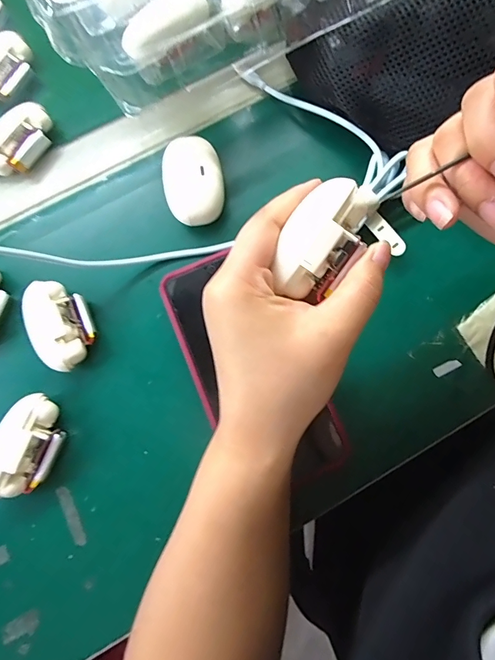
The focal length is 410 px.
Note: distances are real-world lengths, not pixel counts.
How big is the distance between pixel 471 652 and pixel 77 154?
0.39m

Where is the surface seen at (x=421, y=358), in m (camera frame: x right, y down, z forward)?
(0.128, 0.020, 0.292)

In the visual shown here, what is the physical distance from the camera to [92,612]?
0.29 meters

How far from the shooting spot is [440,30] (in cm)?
23.7

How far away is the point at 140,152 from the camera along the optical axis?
328 mm

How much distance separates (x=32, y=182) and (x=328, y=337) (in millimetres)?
289

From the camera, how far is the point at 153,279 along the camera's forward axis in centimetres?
31.9

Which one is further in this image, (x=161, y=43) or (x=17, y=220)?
(x=17, y=220)

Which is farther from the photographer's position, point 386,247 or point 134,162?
point 134,162

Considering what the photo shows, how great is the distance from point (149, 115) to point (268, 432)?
277 millimetres

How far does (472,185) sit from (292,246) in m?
0.09

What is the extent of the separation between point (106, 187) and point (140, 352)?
0.439 feet

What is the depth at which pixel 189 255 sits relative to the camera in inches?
12.21

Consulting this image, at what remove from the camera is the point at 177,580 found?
22.7cm

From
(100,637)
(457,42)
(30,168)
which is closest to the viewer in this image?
(457,42)

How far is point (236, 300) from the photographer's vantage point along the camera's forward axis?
18.8 centimetres

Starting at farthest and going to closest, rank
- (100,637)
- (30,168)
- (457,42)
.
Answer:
1. (30,168)
2. (100,637)
3. (457,42)

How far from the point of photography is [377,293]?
18.8 cm

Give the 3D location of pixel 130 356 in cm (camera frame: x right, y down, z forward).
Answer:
(-8.5, 1.7, 31.5)

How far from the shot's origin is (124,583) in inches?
11.46

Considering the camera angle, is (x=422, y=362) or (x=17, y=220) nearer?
(x=422, y=362)

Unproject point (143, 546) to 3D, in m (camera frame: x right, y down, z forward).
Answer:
(-0.067, 0.141, 0.296)

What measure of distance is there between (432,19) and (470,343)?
8.74 inches
